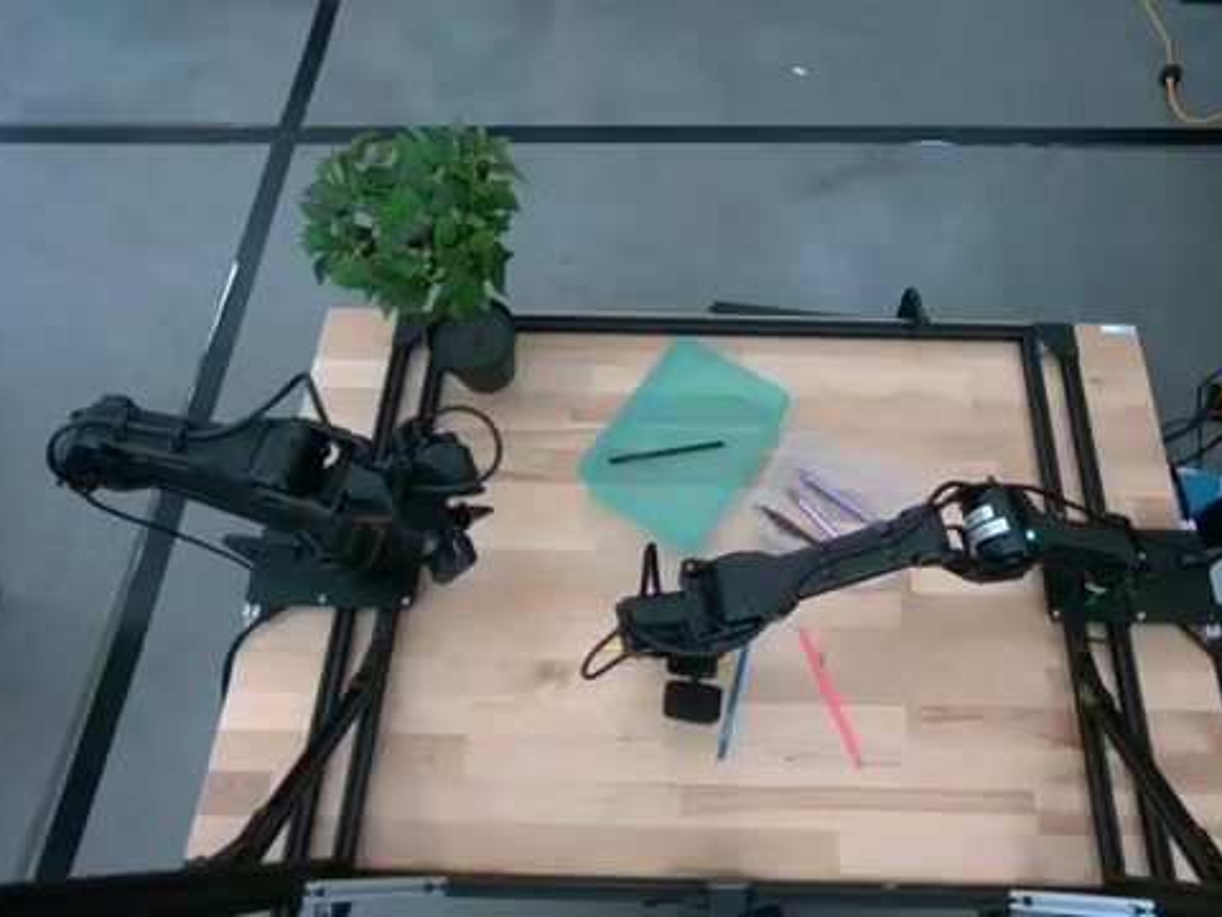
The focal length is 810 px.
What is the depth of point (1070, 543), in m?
0.818
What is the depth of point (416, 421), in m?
0.876
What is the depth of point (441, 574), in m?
0.828
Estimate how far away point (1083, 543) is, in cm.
84.0
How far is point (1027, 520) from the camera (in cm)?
74.9
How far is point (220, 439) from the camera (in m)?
0.724
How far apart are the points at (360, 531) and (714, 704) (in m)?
0.442
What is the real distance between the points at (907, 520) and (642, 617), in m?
0.270
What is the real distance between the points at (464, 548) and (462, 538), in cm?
1.1
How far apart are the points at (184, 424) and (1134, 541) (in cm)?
98.1
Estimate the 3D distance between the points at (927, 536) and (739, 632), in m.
0.199
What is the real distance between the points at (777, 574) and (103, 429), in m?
0.630
